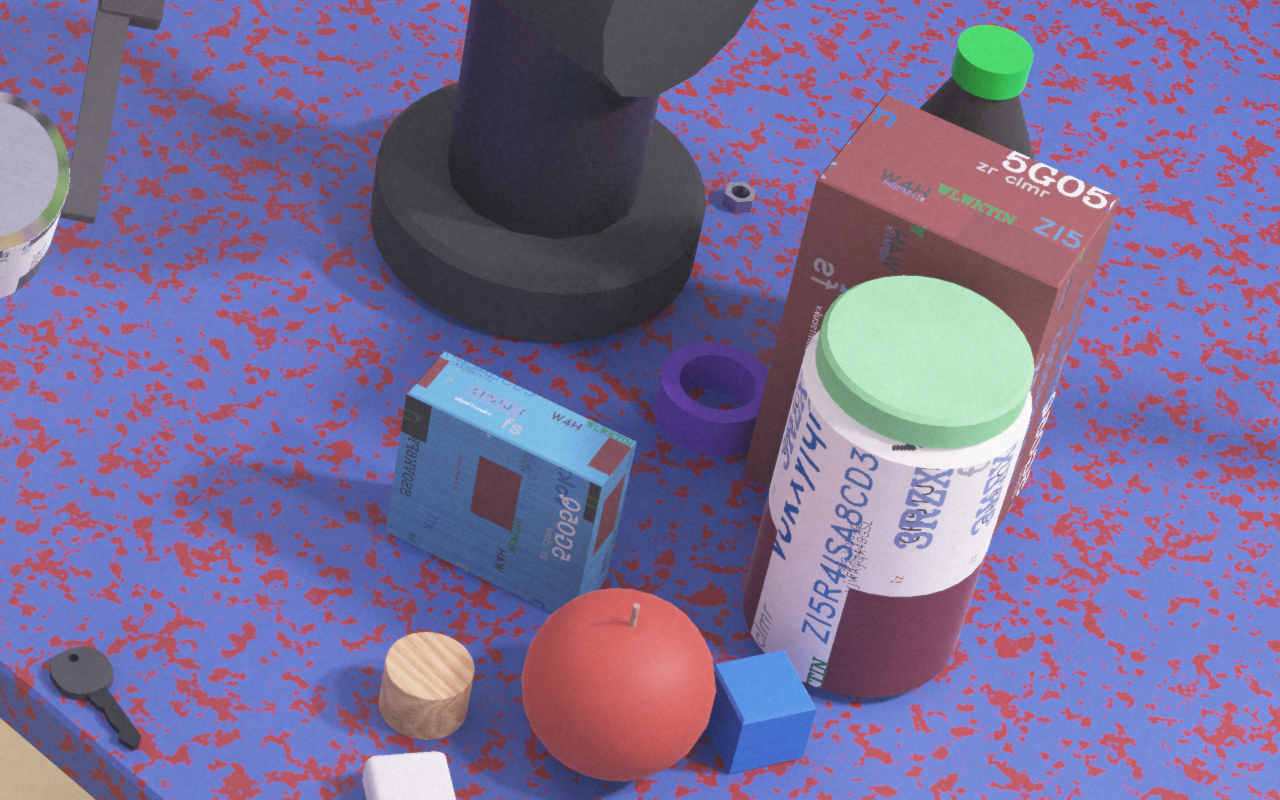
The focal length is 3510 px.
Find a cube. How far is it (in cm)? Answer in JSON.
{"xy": [759, 712], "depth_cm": 129.3}
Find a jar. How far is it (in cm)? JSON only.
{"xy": [888, 484], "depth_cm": 126.1}
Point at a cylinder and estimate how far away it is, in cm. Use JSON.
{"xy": [426, 685], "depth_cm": 128.6}
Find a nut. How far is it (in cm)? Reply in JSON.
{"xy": [743, 196], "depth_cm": 154.8}
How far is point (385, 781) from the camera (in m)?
1.26
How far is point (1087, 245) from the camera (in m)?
1.31
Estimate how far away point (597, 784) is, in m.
1.30
